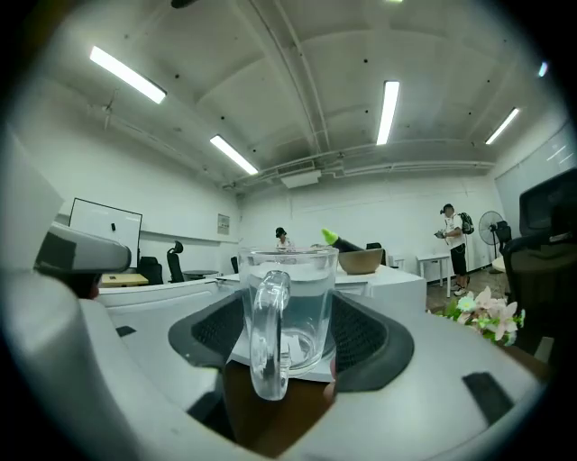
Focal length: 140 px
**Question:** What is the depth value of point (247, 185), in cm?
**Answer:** 379.3

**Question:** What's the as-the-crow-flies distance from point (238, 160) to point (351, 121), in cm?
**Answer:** 258.2

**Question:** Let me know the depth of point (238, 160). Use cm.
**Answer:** 248.9

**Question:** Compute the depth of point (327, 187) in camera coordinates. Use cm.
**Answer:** 367.0

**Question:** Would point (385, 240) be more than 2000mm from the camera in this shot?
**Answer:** yes

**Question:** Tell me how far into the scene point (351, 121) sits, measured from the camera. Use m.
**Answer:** 2.378

